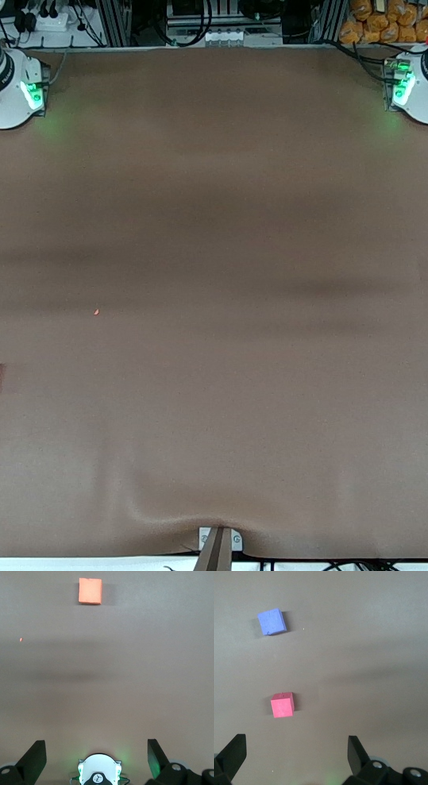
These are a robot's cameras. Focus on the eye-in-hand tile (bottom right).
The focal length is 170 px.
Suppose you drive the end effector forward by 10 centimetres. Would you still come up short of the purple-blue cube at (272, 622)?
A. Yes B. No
A

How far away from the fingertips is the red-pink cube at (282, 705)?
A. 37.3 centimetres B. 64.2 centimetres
A

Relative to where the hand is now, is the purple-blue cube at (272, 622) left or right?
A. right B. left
B

